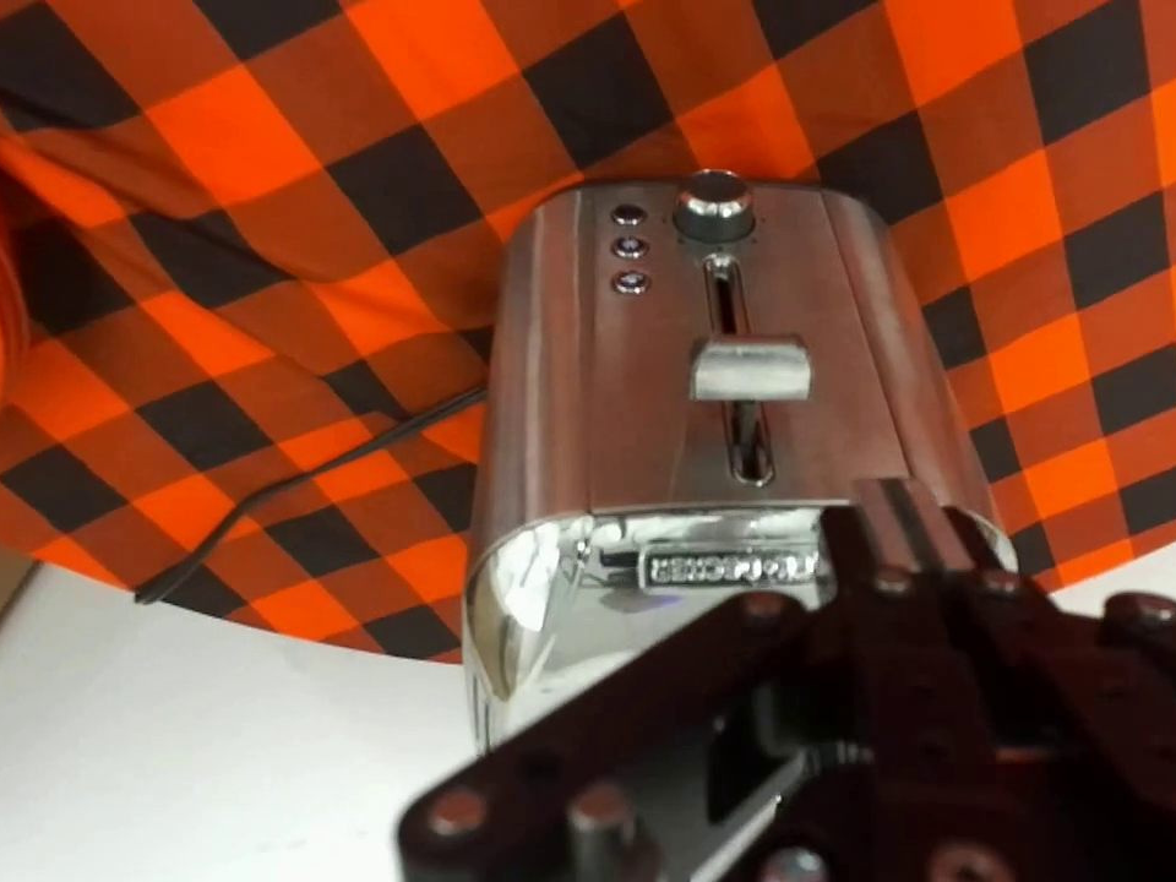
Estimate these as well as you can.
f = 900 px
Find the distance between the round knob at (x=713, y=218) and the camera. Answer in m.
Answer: 0.285
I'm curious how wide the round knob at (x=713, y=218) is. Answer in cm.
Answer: 2.4
